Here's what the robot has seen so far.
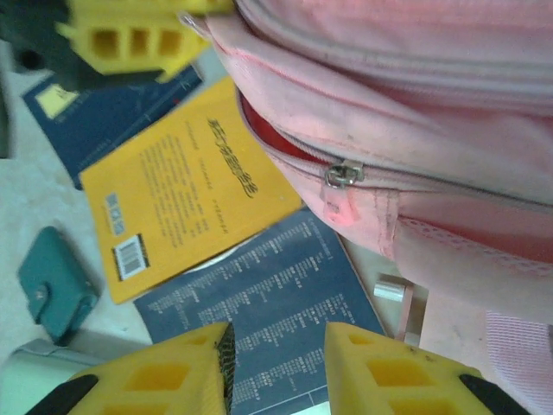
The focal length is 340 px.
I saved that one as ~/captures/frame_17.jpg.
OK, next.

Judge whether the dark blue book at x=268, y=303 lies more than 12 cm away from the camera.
Yes.
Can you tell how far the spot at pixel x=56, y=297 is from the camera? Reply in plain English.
The range from the camera to the spot at pixel x=56, y=297 is 34 cm.
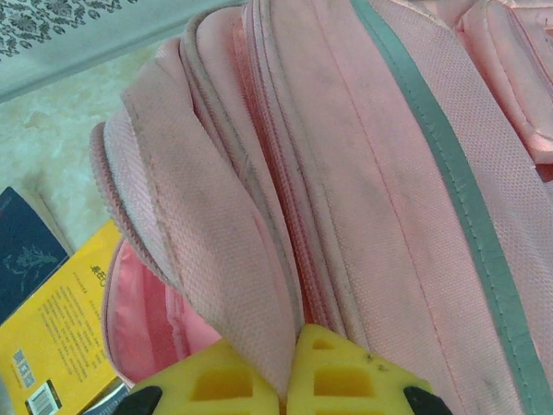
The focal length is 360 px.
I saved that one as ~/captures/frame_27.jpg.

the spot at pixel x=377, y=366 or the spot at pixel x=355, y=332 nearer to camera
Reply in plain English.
Between the spot at pixel x=355, y=332 and the spot at pixel x=377, y=366, the nearer to the camera turns out to be the spot at pixel x=377, y=366.
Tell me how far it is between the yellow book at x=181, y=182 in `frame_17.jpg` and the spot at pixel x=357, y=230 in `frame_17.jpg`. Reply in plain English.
The Euclidean distance from the yellow book at x=181, y=182 in `frame_17.jpg` to the spot at pixel x=357, y=230 in `frame_17.jpg` measures 20 cm.
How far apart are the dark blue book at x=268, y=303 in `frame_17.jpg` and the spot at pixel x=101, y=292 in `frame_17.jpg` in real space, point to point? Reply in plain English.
The segment joining the dark blue book at x=268, y=303 in `frame_17.jpg` and the spot at pixel x=101, y=292 in `frame_17.jpg` has a length of 19 cm.
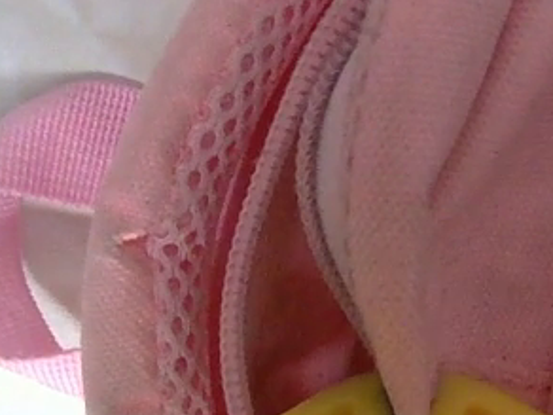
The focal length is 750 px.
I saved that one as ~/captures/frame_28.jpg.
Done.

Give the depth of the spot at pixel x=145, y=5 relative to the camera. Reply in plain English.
From the lens, the spot at pixel x=145, y=5 is about 15 cm away.
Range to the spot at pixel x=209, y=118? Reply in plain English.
The spot at pixel x=209, y=118 has a depth from the camera of 9 cm.
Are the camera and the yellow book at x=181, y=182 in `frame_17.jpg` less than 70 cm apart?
Yes.
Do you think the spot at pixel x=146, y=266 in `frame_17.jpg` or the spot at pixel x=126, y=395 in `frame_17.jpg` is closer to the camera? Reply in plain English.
The spot at pixel x=146, y=266 in `frame_17.jpg` and the spot at pixel x=126, y=395 in `frame_17.jpg` differ in depth, and the closer of them is the spot at pixel x=126, y=395 in `frame_17.jpg`.
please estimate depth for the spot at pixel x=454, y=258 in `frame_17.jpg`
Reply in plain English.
By my estimate, the spot at pixel x=454, y=258 in `frame_17.jpg` is 12 cm from the camera.
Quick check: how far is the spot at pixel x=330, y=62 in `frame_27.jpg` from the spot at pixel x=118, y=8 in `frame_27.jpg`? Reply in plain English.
The Euclidean distance from the spot at pixel x=330, y=62 in `frame_27.jpg` to the spot at pixel x=118, y=8 in `frame_27.jpg` measures 47 cm.
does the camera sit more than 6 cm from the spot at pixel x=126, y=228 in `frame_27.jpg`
Yes.
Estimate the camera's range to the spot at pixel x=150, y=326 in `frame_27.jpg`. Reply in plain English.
From the lens, the spot at pixel x=150, y=326 in `frame_27.jpg` is about 13 cm away.
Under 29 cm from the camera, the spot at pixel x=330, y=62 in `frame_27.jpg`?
Yes.
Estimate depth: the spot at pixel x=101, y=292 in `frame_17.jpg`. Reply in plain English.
Looking through the camera, the spot at pixel x=101, y=292 in `frame_17.jpg` is about 34 cm away.
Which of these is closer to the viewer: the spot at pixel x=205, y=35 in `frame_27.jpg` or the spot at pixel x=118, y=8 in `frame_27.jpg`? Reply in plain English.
Depth-wise, of the spot at pixel x=205, y=35 in `frame_27.jpg` and the spot at pixel x=118, y=8 in `frame_27.jpg`, the nearer is the spot at pixel x=205, y=35 in `frame_27.jpg`.
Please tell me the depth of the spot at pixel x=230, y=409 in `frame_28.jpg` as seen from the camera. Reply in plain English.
The camera is separated from the spot at pixel x=230, y=409 in `frame_28.jpg` by 10 cm.
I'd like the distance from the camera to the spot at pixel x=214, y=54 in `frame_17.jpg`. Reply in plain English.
Relative to the camera, the spot at pixel x=214, y=54 in `frame_17.jpg` sits at a depth of 34 cm.
